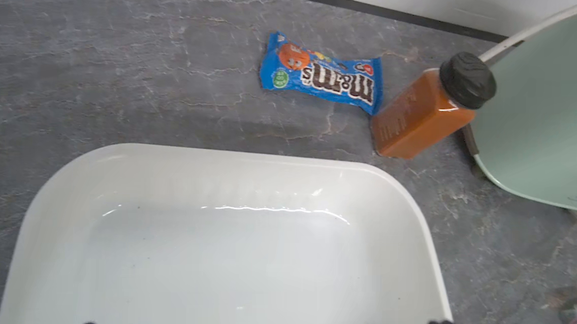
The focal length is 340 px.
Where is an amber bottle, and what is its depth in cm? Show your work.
Pixel: (436, 106)
Opposite edges: (414, 81), (448, 134)
Apparent size = √((448 - 414)² + (134 - 81)²) = 63 px
True size ≈ 5.2 cm
Depth = focal length × true size / apparent size = 340 × 5.2 / 63 = 28.1 cm
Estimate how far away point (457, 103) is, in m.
0.262
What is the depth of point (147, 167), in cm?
20.8
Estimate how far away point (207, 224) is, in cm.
25.3
